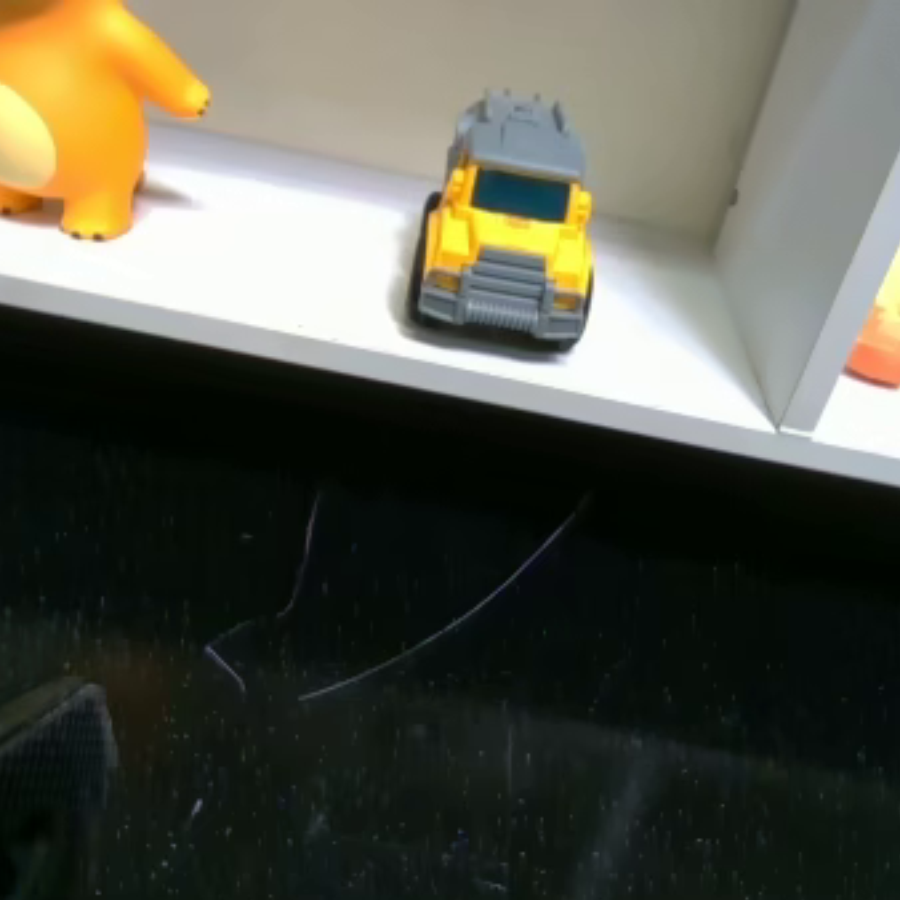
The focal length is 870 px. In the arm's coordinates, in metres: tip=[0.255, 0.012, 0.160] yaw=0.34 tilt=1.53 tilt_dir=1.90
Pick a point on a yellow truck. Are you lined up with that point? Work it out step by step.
Yellow truck: pixel (509, 225)
Spot straight below the gripper: below the picture
Gap right in the picture: about -0.005 m
Gap up in the picture: about 0.230 m
Picture right, in the arm's axes = (cos(yaw), sin(yaw)) = (cos(0.34), sin(0.34)) = (0.943, 0.333)
Picture up, in the arm's axes = (-sin(yaw), cos(yaw)) = (-0.333, 0.943)
Move = gap right * picture right + gap up * picture up = -0.005 * (0.943, 0.333) + 0.230 * (-0.333, 0.943) = (-0.081, 0.215) m
New position = tip + move = (0.255, 0.012) + (-0.081, 0.215) = (0.174, 0.227) m
Length of the move = sqrt((-0.081)^2 + 0.215^2) = 0.230 m
Lined up (within 0.02 m)? 0.230 >= 0.02, so no
